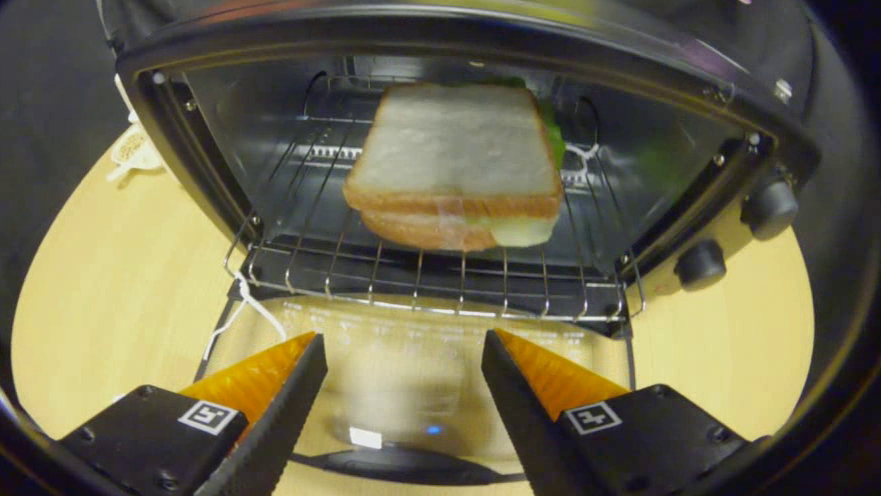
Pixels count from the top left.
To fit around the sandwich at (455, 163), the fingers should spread 9.7 cm.
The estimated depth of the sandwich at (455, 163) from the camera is 14.3 cm.
